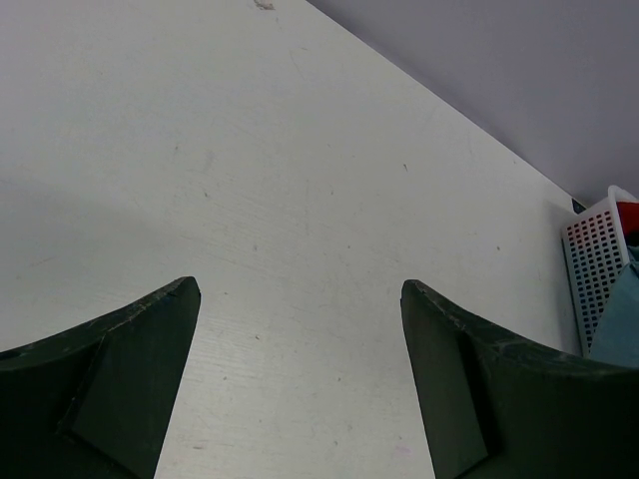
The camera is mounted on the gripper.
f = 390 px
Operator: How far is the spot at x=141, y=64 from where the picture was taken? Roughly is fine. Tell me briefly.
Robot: Somewhere near 35 cm.
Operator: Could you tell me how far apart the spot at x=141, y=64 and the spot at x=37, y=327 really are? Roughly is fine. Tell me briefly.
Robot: Just about 24 cm.
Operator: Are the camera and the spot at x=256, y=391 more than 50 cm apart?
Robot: no
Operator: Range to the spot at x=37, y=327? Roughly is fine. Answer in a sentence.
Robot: Its depth is about 26 cm.
